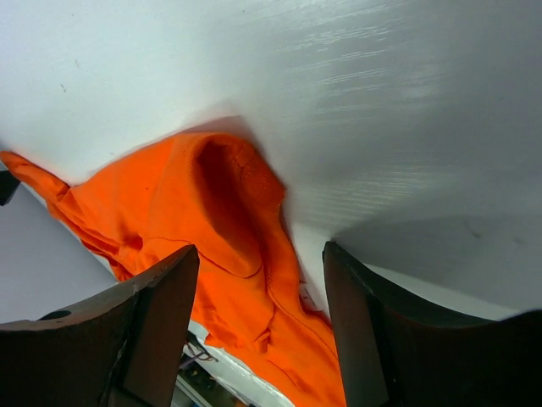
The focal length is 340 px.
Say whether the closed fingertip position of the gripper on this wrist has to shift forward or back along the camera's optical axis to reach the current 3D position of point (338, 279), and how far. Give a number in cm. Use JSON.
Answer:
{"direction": "back", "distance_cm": 3.2}

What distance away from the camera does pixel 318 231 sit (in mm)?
150

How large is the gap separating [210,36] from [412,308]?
10.0cm

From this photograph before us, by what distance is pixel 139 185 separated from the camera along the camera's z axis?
0.722ft

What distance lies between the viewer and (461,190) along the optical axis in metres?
0.093

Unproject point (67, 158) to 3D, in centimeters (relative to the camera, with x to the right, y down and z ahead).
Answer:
(-20.1, -4.7, 32.4)

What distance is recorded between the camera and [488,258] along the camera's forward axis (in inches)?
4.07

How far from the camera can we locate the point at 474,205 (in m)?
0.094

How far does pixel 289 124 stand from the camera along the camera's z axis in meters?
0.115

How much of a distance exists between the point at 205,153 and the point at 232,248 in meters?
0.047

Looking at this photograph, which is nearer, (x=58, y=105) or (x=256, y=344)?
(x=58, y=105)

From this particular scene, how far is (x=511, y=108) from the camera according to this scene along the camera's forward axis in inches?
2.83

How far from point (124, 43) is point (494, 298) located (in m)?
0.173

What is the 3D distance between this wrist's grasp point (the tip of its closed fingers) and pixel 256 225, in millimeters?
14

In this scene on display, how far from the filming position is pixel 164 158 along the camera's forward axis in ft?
0.590

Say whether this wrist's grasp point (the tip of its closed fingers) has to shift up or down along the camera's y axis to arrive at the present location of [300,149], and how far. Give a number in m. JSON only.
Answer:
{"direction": "up", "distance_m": 0.039}

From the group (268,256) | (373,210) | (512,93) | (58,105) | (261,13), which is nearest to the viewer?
(512,93)

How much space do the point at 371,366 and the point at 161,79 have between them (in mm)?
132

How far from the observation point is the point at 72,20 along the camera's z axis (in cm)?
15.2

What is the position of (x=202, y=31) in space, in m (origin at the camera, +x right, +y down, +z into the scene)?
(-0.023, -0.057, 0.110)

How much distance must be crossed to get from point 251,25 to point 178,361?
11.1 cm

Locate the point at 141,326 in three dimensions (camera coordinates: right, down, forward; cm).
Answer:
(-3.3, 3.0, 8.4)

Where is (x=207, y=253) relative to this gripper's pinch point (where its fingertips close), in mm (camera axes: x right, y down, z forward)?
(-29, 6, 27)

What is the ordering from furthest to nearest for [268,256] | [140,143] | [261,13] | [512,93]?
[140,143], [268,256], [261,13], [512,93]

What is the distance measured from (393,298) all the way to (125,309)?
6.6 centimetres

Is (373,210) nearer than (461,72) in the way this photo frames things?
No

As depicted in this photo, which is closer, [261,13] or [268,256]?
[261,13]
